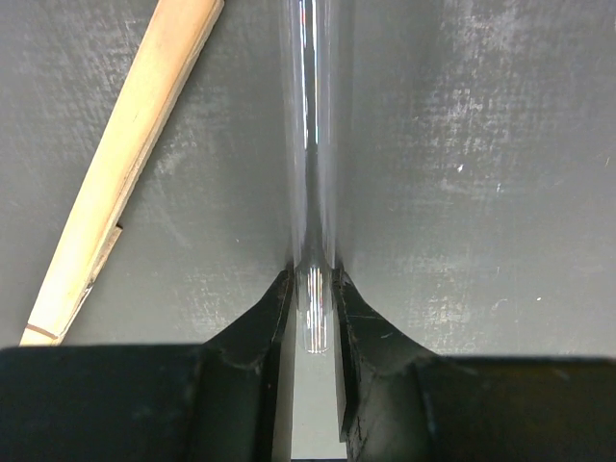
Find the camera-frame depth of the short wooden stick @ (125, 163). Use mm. 111 mm.
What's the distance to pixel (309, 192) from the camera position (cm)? 13.0 cm.
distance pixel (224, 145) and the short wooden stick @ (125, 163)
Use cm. 3.0 cm.
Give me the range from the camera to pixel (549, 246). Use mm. 140 mm.
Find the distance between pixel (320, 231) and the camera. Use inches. 5.5 in.
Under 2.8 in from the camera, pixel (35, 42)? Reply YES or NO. NO.
